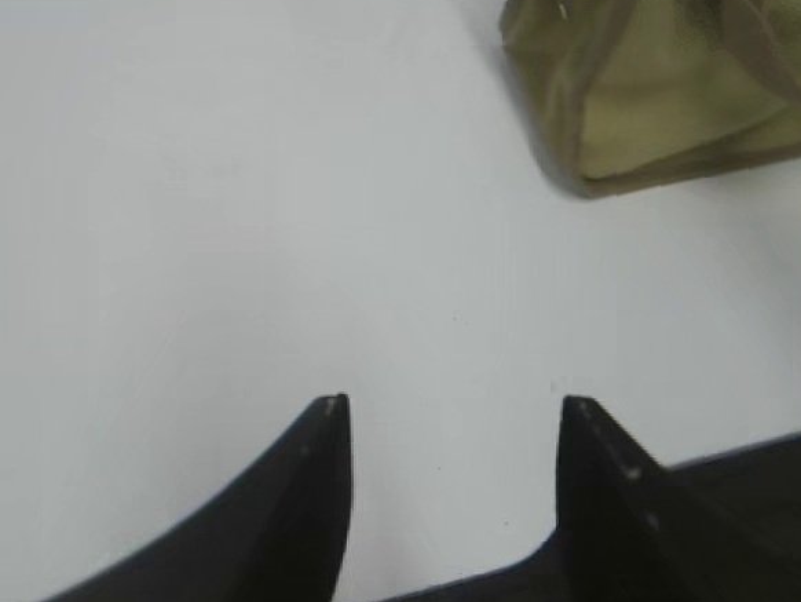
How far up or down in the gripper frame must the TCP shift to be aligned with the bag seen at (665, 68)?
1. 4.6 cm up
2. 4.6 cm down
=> 1. 4.6 cm up
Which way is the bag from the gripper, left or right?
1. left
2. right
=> 2. right
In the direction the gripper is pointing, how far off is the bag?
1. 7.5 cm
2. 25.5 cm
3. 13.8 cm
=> 2. 25.5 cm
